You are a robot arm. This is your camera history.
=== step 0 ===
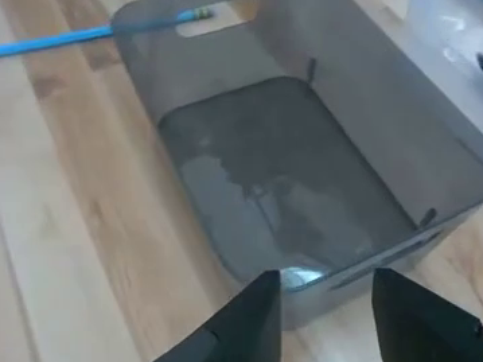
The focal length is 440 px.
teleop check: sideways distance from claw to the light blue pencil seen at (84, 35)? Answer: 6.8 in left.
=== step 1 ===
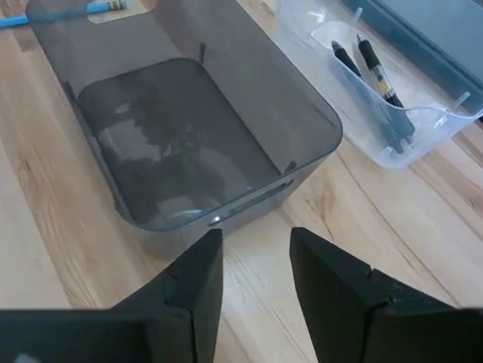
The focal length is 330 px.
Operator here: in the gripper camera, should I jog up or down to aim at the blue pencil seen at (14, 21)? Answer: Up.
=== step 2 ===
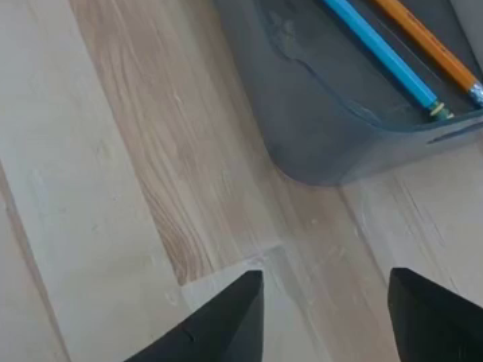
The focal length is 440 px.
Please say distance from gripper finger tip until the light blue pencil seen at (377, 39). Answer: Approximately 5.8 in.
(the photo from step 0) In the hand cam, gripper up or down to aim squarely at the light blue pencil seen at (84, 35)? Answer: Up.
